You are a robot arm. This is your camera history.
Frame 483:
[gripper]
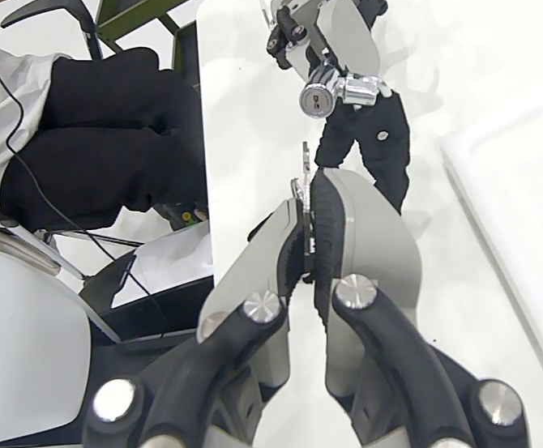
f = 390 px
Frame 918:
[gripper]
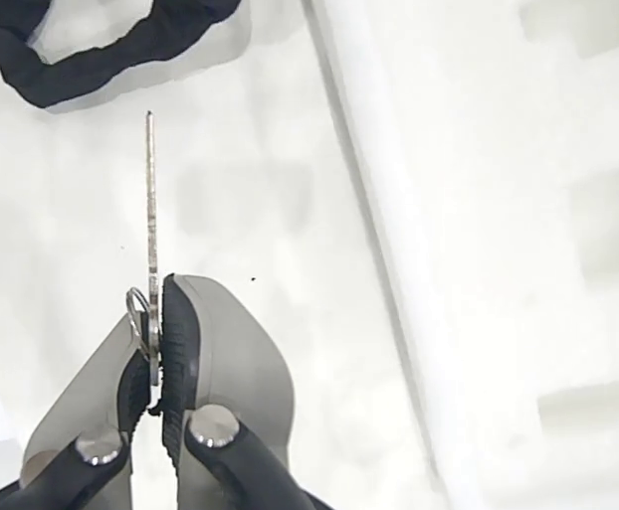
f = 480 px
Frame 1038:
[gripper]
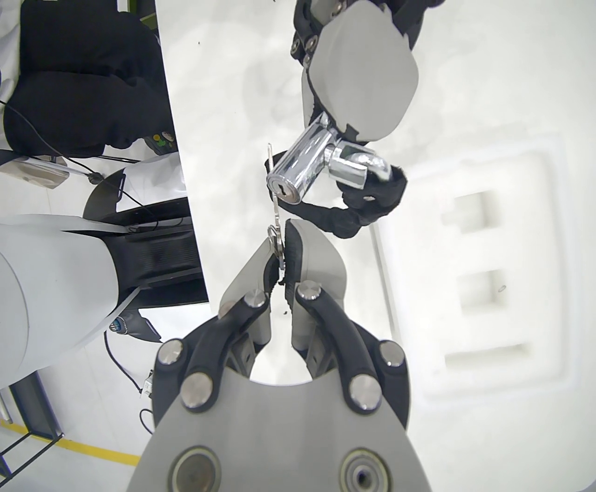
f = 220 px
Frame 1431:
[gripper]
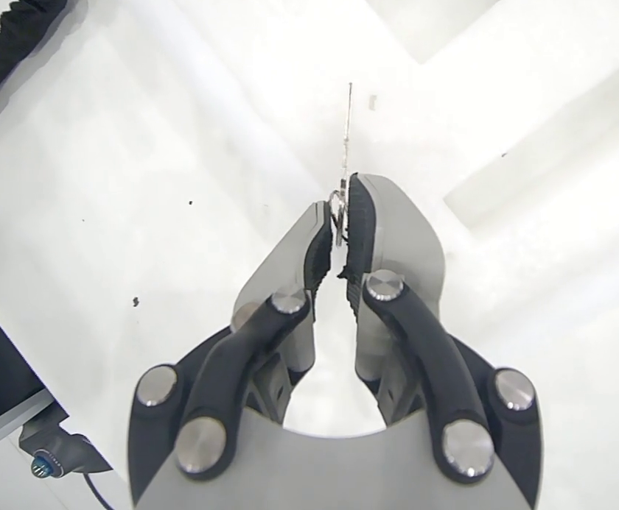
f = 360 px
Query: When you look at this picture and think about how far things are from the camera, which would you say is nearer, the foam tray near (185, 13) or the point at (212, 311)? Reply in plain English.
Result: The foam tray near (185, 13) is closer.
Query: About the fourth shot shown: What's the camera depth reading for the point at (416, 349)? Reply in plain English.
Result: 7.3 cm.
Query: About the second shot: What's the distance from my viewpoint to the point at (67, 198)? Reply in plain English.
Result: The camera is 26.7 cm from the point at (67, 198).
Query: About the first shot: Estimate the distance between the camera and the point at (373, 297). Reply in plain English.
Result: About 8.3 cm from the camera.
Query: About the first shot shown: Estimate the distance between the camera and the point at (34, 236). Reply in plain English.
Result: Depth: 89.4 cm.
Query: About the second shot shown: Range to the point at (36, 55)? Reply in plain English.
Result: Approximately 23.7 cm.
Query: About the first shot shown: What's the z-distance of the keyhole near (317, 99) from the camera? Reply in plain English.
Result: The keyhole near (317, 99) sits about 20.1 cm away.
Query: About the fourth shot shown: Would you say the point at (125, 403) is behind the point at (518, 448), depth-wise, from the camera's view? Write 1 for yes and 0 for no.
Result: 1
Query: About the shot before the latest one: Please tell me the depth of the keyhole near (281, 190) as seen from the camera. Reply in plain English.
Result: I'd say 10.3 cm.
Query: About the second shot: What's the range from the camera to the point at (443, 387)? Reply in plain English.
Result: Depth: 24.9 cm.
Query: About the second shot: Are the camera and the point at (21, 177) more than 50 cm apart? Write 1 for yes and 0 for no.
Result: 0
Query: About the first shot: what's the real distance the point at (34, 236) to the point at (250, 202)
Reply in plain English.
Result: About 66.2 cm, straight-line.
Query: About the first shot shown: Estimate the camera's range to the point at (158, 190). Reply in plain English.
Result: Roughly 74.2 cm.
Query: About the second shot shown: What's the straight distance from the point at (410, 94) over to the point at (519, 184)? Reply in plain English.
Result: Straight line: 6.0 cm.
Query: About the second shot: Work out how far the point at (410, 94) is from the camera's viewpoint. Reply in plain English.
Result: 22.1 cm, roughly.
